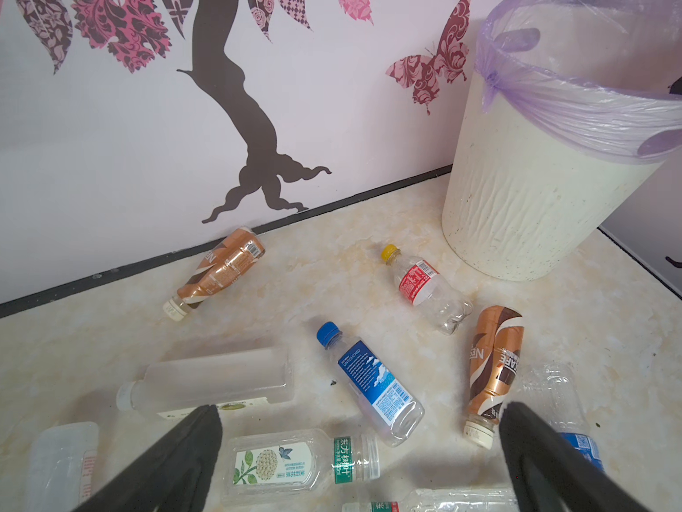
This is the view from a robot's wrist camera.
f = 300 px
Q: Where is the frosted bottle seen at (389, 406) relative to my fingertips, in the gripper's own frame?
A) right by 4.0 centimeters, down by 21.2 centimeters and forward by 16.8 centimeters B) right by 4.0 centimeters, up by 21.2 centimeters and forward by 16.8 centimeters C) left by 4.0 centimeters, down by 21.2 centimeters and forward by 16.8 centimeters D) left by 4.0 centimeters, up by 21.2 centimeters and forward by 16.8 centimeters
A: A) right by 4.0 centimeters, down by 21.2 centimeters and forward by 16.8 centimeters
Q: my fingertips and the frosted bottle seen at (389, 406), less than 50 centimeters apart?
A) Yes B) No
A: A) Yes
